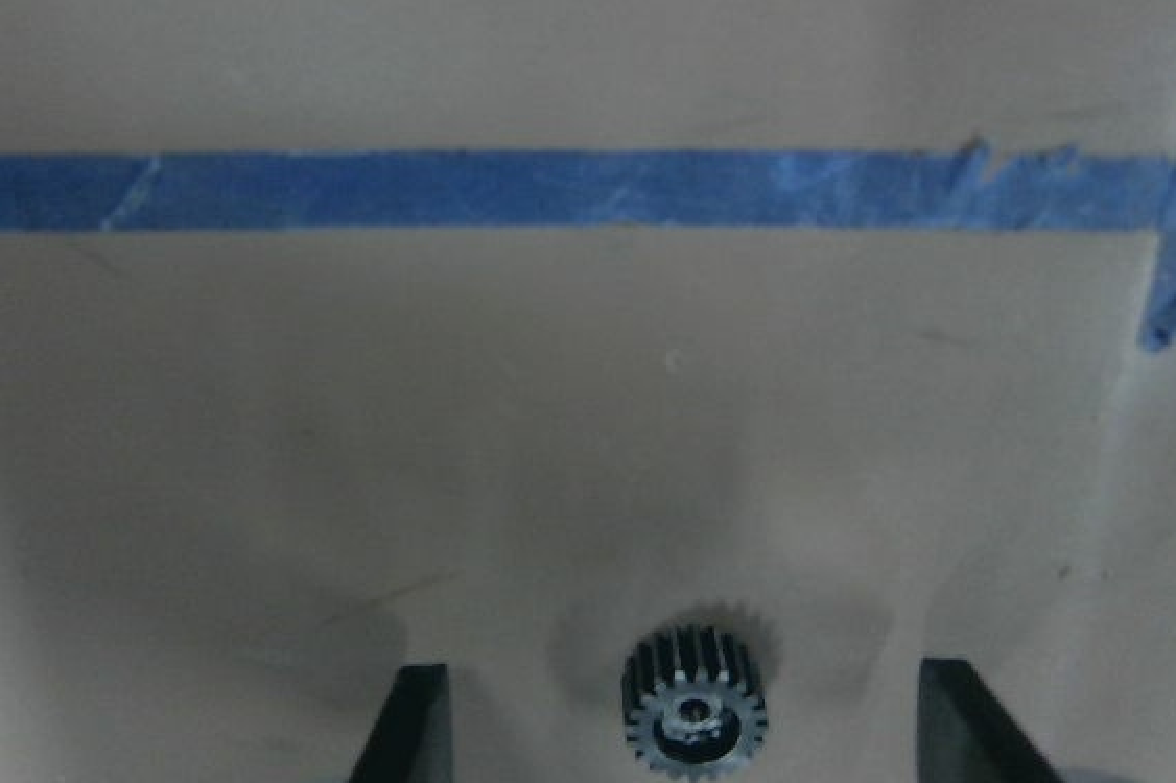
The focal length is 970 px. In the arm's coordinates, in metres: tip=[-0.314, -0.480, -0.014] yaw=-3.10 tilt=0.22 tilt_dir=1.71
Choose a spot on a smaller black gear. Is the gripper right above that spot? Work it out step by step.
Smaller black gear: at (694, 704)
Spot straight below the gripper: (680, 699)
Offset right in the image ≈ 0.001 m
Offset up in the image ≈ 0.006 m
Image right, in the arm's axes = (cos(yaw), sin(yaw)) = (cos(-3.10), sin(-3.10)) = (-0.999, -0.042)
Image up, in the arm's axes = (-sin(yaw), cos(yaw)) = (0.042, -0.999)
Move = offset right · image right + offset up · image up = 0.001 · (-0.999, -0.042) + 0.006 · (0.042, -0.999) = (-0.001, -0.006) m
Goal = tip + move = (-0.314, -0.480) + (-0.001, -0.006) = (-0.315, -0.486) m
Length of the move = √((-0.001)² + (-0.006)²) = 0.006 m
Lined up (within 0.02 m)? 0.006 < 0.02, so yes
